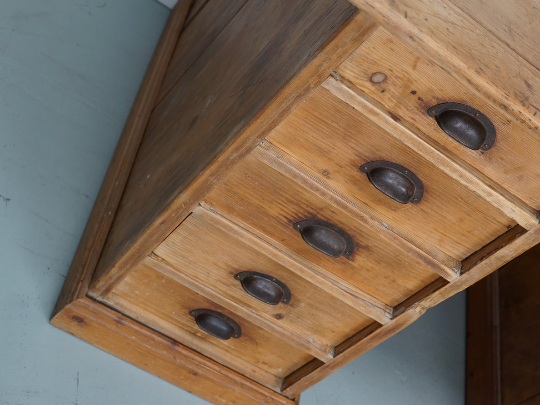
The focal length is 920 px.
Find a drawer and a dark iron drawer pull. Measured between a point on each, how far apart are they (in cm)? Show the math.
Drawer: pixel (441, 87), depth ~ 109.9 cm
Dark iron drawer pull: pixel (465, 125), depth ~ 112.2 cm
Gap in the image plane ~ 5.5 cm
Depth gap = 112.2 - 109.9 = 2.3 cm
Total distance = sqrt(gap in the image plane**2 + depth gap**2) = sqrt(5.5**2 + 2.3**2) = 6.0 cm
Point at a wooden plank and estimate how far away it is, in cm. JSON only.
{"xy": [457, 284], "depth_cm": 128.5}
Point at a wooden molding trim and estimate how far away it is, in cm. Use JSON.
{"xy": [122, 162], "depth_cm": 161.6}
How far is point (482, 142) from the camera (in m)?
1.139
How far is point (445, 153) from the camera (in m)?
1.154
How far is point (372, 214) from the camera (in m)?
1.240
